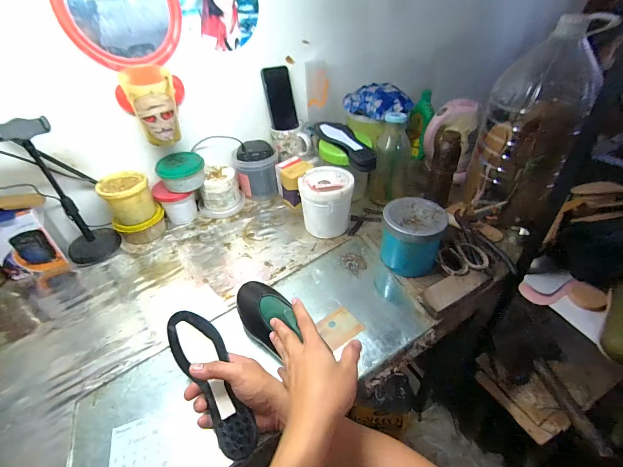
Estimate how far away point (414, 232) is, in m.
0.602
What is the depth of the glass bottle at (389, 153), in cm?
79.9
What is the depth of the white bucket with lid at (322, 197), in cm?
76.5
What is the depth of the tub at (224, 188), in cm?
86.1
